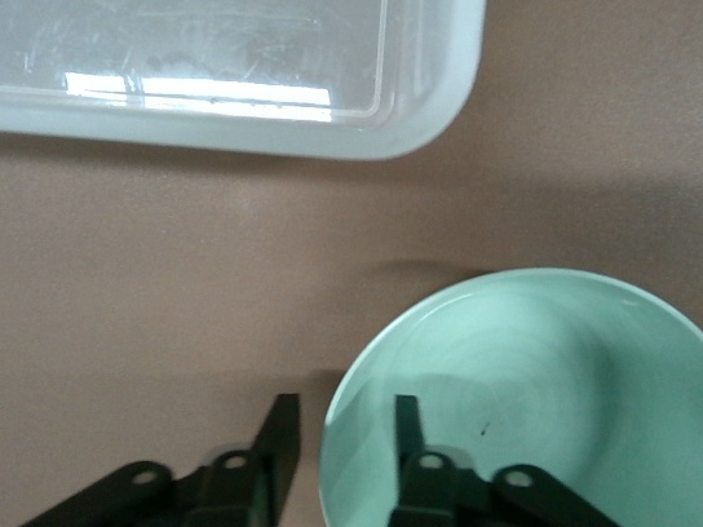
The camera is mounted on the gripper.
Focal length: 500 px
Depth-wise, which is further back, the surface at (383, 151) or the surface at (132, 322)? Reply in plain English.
The surface at (132, 322) is the farther one.
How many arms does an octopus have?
Eight
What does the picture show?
A black gripper is over a brown surface with a mint-green bowl and a clear plastic container or lid.
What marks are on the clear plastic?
Fine scratches and scuffs
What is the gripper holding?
Nothing visible between its fingers
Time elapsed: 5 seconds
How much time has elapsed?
5 seconds
